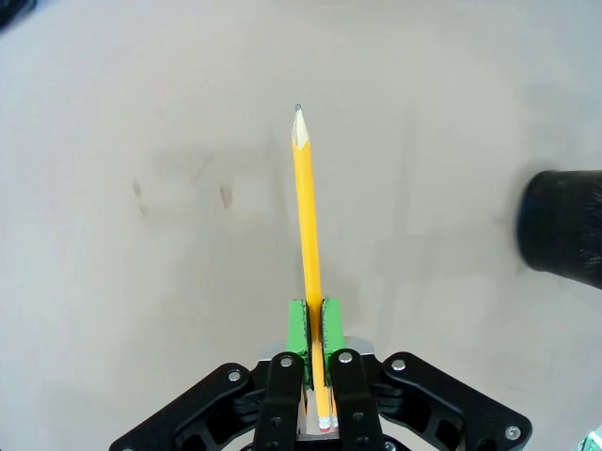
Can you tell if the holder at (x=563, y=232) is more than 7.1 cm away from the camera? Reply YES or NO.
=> YES.
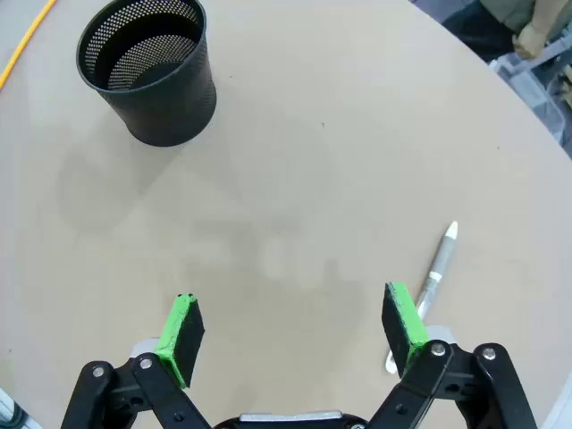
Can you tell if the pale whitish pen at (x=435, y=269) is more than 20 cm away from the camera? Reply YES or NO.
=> YES.
